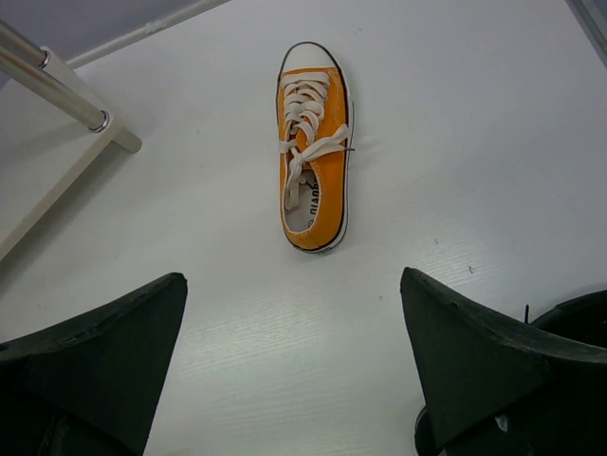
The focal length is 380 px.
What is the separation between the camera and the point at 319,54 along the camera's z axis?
1.380ft

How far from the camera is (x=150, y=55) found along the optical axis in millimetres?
547

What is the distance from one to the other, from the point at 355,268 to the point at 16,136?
0.466 metres

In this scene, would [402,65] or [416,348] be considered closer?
[416,348]

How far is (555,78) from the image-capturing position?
15.25 inches

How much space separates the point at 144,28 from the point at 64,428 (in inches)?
25.14

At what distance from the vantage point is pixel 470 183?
382mm

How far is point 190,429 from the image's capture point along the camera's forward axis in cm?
39.1

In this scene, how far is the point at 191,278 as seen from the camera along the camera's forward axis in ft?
1.430

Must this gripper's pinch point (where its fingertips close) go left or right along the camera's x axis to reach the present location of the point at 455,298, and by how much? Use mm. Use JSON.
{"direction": "right", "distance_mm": 48}

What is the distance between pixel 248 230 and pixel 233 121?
14.8cm

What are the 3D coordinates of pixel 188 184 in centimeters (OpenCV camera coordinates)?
(-14.7, -5.7, 47.0)

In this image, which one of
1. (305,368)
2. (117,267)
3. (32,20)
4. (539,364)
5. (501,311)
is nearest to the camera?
(539,364)

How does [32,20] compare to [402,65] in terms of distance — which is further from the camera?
[32,20]

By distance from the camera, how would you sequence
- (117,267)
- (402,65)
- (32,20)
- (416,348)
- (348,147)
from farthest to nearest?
1. (32,20)
2. (117,267)
3. (402,65)
4. (348,147)
5. (416,348)

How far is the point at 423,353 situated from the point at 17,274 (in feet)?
1.892

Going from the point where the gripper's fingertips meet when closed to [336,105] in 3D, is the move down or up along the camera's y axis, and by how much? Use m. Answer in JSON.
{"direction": "up", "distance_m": 0.153}

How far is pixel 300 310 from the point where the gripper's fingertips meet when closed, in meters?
0.253

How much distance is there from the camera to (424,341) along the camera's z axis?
0.120 metres

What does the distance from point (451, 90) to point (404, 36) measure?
0.311ft

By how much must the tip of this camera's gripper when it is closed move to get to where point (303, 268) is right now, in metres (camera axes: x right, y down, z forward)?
(0.004, 0.021, 0.255)

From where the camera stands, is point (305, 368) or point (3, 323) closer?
point (305, 368)

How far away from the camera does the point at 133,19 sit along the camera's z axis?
564 mm

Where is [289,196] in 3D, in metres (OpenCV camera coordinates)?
(-0.015, -0.034, 0.374)

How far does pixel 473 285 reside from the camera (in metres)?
0.357

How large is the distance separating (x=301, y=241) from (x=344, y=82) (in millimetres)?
193

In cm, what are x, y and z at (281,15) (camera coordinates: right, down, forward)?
(-3.3, -29.0, 50.2)
